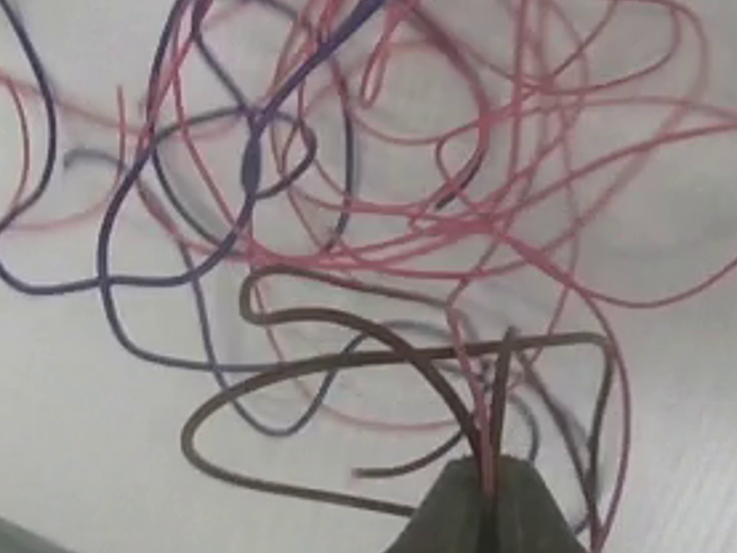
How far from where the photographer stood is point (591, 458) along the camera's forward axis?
0.829 feet

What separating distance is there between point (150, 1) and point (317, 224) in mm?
70

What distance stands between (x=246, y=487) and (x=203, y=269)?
0.06 metres

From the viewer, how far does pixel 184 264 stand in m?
0.28

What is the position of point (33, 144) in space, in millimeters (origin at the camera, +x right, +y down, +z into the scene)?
(-88, -34, 291)

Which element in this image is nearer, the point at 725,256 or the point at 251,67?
the point at 725,256

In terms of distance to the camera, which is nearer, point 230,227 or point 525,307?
point 525,307

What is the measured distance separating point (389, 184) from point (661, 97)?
6.9 centimetres

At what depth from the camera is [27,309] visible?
0.979 ft

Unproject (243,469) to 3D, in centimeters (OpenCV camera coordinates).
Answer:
(-3.3, 5.2, 28.4)

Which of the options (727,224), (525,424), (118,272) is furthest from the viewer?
(118,272)

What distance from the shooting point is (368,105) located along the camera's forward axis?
26.1 cm

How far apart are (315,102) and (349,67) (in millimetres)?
12

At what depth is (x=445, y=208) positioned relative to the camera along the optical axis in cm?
25.7

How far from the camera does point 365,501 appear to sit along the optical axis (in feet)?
0.90

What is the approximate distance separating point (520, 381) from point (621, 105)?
0.233 ft

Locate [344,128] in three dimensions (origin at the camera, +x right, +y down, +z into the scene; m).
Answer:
(-0.005, -0.036, 0.263)

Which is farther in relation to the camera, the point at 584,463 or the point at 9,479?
the point at 9,479

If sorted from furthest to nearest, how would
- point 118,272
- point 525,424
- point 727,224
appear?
point 118,272, point 525,424, point 727,224

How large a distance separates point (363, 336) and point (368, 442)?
2.8 cm

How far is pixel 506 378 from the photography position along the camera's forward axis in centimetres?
25.6

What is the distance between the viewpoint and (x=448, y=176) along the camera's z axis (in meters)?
0.26

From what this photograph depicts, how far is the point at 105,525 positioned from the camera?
11.82 inches
